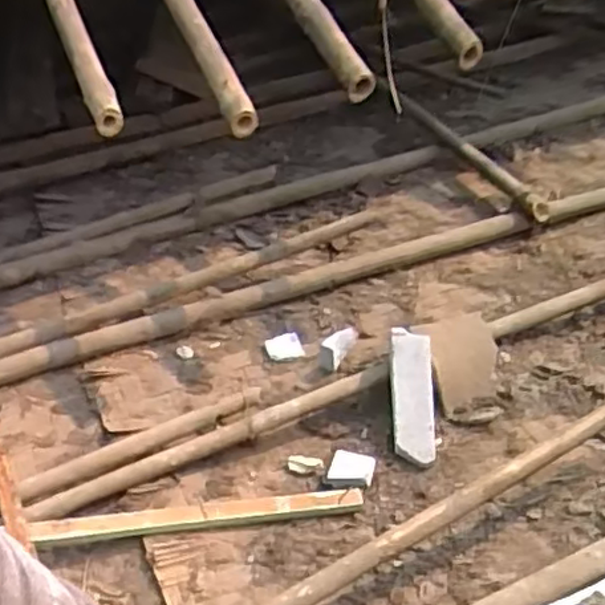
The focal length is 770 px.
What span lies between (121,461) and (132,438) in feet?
0.16

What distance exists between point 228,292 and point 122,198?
63.2cm

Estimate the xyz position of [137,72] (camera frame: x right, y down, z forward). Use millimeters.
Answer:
(-550, -764, 2601)

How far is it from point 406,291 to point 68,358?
0.79 m

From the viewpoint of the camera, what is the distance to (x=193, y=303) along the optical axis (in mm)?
1759

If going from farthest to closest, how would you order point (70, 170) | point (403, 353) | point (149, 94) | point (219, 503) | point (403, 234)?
point (149, 94)
point (70, 170)
point (403, 234)
point (403, 353)
point (219, 503)

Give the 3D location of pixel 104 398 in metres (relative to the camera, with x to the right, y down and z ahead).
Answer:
(-0.412, 0.200, 1.583)

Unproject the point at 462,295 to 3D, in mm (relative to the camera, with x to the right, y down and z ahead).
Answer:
(381, -17, 1855)

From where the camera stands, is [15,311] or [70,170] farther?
[70,170]

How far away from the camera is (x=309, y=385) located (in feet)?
5.39

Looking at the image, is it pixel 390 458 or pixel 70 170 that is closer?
pixel 390 458

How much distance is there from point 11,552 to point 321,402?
1243mm

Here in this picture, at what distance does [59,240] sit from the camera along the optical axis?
2.06 m

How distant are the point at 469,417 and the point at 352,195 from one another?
33.84 inches

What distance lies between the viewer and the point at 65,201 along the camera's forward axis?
7.345 feet

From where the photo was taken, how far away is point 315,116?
8.480ft

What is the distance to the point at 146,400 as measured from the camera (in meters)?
1.58

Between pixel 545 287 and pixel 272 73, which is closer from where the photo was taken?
pixel 545 287

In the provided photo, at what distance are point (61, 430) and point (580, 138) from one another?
178.3 centimetres

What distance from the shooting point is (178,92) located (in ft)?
8.58

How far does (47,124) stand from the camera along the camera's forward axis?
8.439ft

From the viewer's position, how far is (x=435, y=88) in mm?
2630

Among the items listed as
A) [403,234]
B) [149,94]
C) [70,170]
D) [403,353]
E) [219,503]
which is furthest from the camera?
[149,94]
